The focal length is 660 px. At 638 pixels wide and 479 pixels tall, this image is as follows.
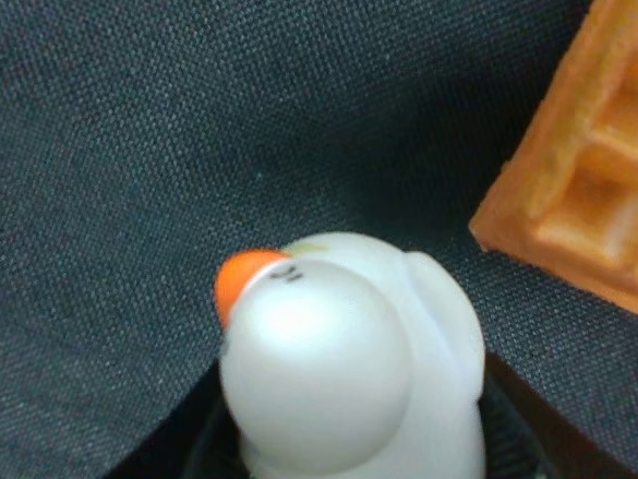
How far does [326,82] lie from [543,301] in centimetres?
8.6

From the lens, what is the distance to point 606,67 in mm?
148

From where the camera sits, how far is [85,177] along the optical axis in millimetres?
180

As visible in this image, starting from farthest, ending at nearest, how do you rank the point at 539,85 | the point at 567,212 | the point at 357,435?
the point at 539,85
the point at 567,212
the point at 357,435

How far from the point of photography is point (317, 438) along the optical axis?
0.088 m

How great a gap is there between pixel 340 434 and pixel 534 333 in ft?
0.380

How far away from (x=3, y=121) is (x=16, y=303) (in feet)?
0.161

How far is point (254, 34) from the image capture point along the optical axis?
6.84 inches

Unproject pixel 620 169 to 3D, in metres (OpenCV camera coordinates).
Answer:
(0.069, -0.016, 0.152)

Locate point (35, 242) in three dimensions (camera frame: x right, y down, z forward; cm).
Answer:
(-7.7, 0.1, 18.2)

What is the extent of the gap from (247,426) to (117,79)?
11.6 cm

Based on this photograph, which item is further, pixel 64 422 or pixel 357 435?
pixel 64 422

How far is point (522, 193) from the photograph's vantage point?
156 millimetres

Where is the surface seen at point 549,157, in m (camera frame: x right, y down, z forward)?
(0.053, -0.019, 0.153)

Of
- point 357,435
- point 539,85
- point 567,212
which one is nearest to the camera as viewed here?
point 357,435

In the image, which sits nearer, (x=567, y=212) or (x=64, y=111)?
(x=567, y=212)

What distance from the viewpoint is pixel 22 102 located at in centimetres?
17.6

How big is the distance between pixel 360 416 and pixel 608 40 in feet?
0.361

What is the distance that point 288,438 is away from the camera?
0.088 meters

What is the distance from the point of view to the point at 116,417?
19.0cm

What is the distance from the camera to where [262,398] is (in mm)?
89

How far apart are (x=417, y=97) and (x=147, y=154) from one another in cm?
7.4
